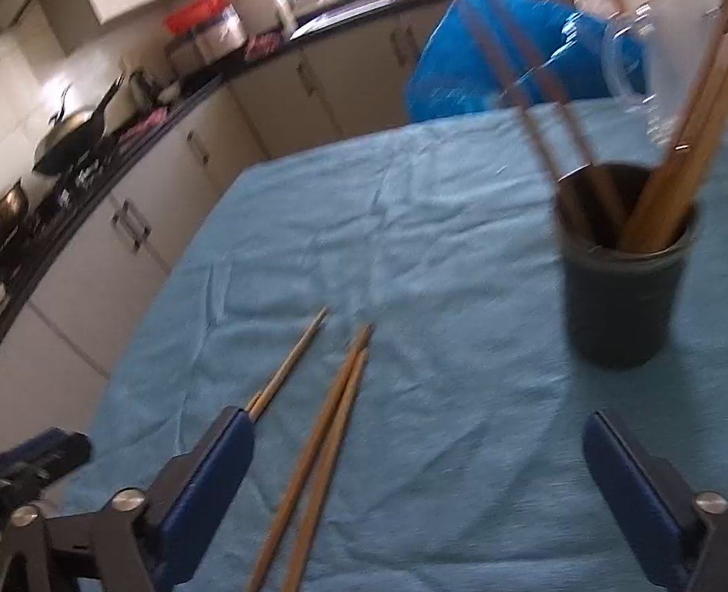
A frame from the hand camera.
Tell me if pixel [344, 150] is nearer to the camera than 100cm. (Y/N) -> Y
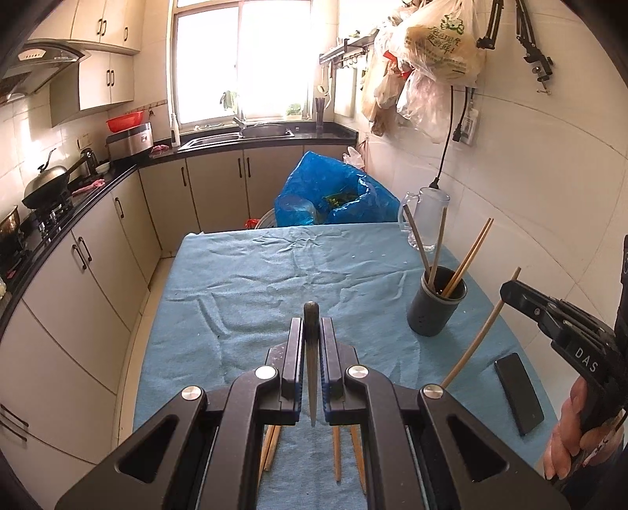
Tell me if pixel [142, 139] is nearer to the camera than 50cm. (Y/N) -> N
